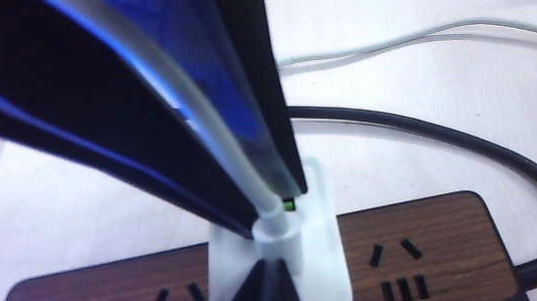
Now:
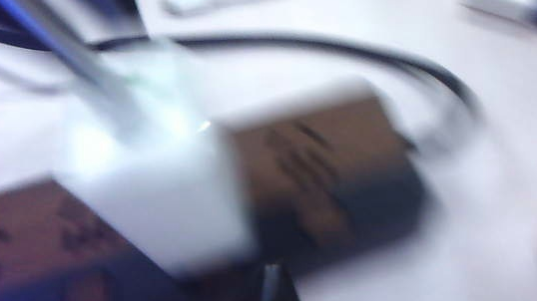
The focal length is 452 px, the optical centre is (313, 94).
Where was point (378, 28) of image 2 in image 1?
[453, 98]
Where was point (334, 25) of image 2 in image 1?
[406, 94]
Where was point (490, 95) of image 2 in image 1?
out of view
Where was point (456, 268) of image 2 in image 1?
out of view
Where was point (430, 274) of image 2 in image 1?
out of view
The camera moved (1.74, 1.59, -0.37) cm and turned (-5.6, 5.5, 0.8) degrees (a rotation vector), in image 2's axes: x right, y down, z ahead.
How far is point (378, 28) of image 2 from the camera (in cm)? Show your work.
Match in image 1: (453, 98)
Lens distortion: small
With the camera's turn undone = (453, 98) rotated by (5.6, -5.5, -0.8) degrees = (407, 53)
Parallax in x = 407 - 378 = 29 px
Pixels from centre = 407 - 313 = 94 px
Depth = (focal length * move right - pixels from centre * move ahead) / parallax = (452 * 1.74 - 94 * (-0.37)) / 29 = (786.48 - (-34.78)) / 29 = 821.26 / 29 = 28.3 cm
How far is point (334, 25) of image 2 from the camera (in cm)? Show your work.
Match in image 1: (406, 94)
Lens distortion: small
With the camera's turn undone = (406, 94) rotated by (5.6, -5.5, -0.8) degrees = (362, 49)
Parallax in x = 362 - 334 = 28 px
Pixels from centre = 362 - 313 = 49 px
Depth = (focal length * move right - pixels from centre * move ahead) / parallax = (452 * 1.74 - 49 * (-0.37)) / 28 = (786.48 - (-18.13)) / 28 = 804.61 / 28 = 28.7 cm
